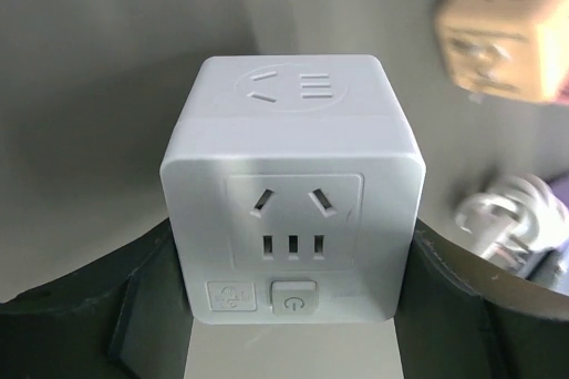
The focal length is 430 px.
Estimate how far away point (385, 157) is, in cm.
9.8
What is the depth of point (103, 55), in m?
0.13
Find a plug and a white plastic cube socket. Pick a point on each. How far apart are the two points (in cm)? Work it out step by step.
Plug: pixel (517, 24), depth ~ 19.5 cm
White plastic cube socket: pixel (292, 167), depth ~ 9.7 cm
Difference across the image ~ 12.0 cm
Depth difference = 19.5 - 9.7 = 9.8 cm
Straight-line distance = sqrt(difference across the image**2 + depth difference**2) = sqrt(12.0**2 + 9.8**2) = 15.5 cm
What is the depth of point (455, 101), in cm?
27.4
